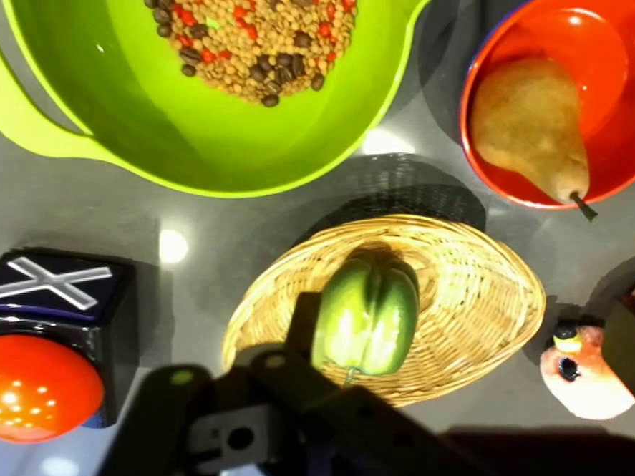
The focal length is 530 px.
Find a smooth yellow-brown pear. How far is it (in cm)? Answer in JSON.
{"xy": [530, 125], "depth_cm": 29.2}
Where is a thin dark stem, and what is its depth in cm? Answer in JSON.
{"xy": [583, 206], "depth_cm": 28.7}
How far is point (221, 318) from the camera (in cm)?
44.7
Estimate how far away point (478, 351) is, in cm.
44.3
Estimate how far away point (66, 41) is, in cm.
27.6
